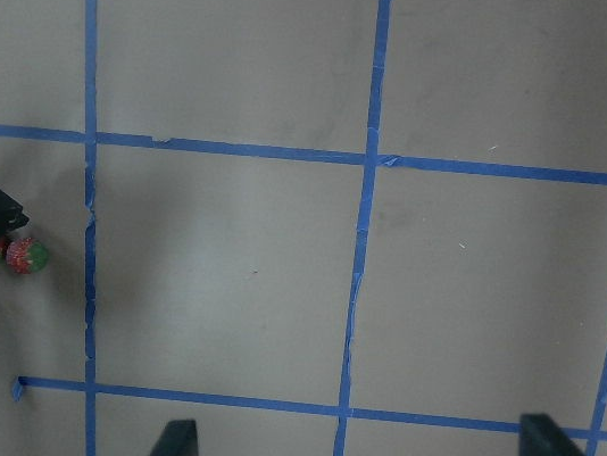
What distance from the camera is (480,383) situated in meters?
0.486

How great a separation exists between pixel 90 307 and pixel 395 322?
284 mm

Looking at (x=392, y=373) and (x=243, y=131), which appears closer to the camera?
(x=243, y=131)

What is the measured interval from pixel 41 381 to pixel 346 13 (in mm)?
442

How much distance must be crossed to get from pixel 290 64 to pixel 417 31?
10.8 centimetres

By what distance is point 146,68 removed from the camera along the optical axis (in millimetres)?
454

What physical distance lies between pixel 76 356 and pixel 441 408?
35.1 centimetres

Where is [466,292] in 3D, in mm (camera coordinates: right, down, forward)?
(147, 58, 471)

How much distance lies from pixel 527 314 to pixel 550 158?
140 mm

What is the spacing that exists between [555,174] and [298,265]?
23.6 centimetres

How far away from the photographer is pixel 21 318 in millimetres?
503

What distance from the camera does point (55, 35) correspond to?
453 millimetres

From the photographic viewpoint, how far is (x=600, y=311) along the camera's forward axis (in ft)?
1.528

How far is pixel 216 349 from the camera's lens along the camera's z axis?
1.628ft

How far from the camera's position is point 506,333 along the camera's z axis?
47.6 centimetres

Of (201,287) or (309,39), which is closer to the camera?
(309,39)

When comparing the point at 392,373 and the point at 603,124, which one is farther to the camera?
the point at 392,373

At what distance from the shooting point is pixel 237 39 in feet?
1.459

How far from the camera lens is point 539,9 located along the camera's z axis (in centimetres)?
42.4

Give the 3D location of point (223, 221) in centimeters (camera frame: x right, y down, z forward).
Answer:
(-7.1, -0.6, 47.4)

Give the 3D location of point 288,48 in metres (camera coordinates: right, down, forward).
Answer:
(-0.013, -0.150, 0.443)
